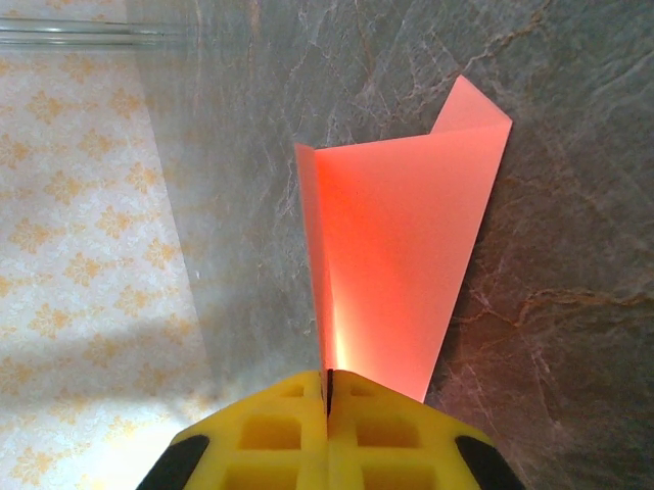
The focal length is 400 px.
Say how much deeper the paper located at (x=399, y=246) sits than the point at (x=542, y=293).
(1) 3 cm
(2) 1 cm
1
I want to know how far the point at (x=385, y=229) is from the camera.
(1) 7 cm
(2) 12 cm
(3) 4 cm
2
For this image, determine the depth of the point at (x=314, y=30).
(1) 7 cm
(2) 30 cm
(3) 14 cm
3
